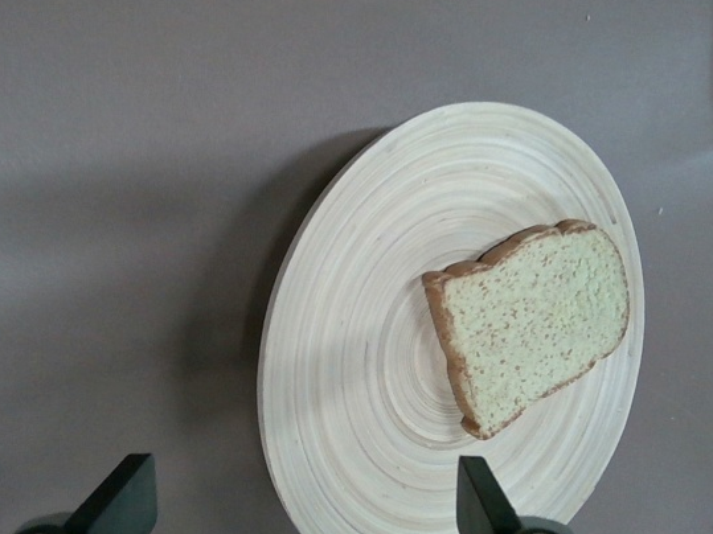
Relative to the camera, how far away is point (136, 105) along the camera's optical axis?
0.788ft

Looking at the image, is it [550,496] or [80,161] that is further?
[550,496]

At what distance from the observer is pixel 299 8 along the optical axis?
0.28 metres

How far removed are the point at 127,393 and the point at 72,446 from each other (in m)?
0.03

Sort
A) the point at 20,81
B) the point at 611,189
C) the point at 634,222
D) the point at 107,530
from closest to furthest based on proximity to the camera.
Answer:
the point at 107,530 < the point at 20,81 < the point at 611,189 < the point at 634,222

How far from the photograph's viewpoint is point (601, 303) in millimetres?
359

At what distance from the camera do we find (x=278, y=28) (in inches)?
10.82

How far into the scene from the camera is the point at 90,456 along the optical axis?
9.30 inches

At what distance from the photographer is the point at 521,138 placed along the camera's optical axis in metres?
0.32

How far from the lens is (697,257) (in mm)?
506

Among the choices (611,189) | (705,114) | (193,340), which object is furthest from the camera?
(705,114)

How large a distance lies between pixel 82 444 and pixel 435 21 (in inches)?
12.31

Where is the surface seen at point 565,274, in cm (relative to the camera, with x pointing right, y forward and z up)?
(13.9, 34.5, -0.5)

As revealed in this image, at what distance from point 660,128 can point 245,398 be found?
1.380 ft

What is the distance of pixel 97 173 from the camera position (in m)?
0.23

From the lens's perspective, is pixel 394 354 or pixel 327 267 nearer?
pixel 327 267

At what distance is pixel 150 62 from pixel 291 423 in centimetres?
18.7

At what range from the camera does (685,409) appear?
51.5cm

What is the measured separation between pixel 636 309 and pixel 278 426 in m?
0.28

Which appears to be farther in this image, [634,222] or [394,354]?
[634,222]

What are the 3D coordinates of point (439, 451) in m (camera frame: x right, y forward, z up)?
(0.055, 0.333, -0.121)

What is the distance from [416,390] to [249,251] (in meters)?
0.14

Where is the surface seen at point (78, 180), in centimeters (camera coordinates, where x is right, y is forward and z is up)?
(-12.6, 22.9, 3.9)
